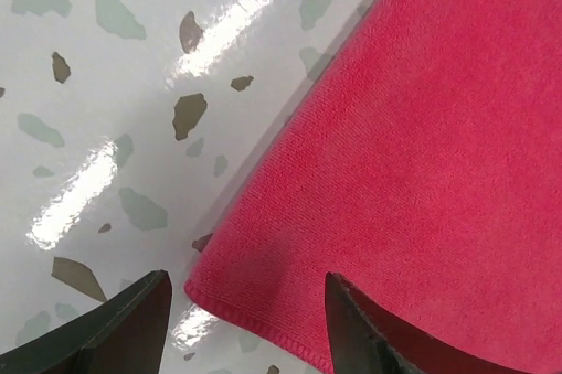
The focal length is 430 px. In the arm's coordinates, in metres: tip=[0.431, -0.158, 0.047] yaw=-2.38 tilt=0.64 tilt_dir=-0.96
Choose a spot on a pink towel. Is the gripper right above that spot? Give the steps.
Pink towel: pixel (441, 172)
Going straight down, the gripper lands at: (241, 256)
Offset right in the image ≈ 0.084 m
Offset up in the image ≈ 0.033 m
Image right, in the arm's axes = (cos(yaw), sin(yaw)) = (cos(-2.38), sin(-2.38)) = (-0.724, -0.690)
Image up, in the arm's axes = (-sin(yaw), cos(yaw)) = (0.690, -0.724)
Move = offset right · image right + offset up · image up = 0.084 · (-0.724, -0.690) + 0.033 · (0.690, -0.724) = (-0.038, -0.082) m
Target = tip + move = (0.431, -0.158) + (-0.038, -0.082) = (0.393, -0.240) m
Length of the move = √((-0.038)² + (-0.082)²) = 0.090 m
Lined up (within 0.02 m)? 0.090 ≥ 0.02, so no
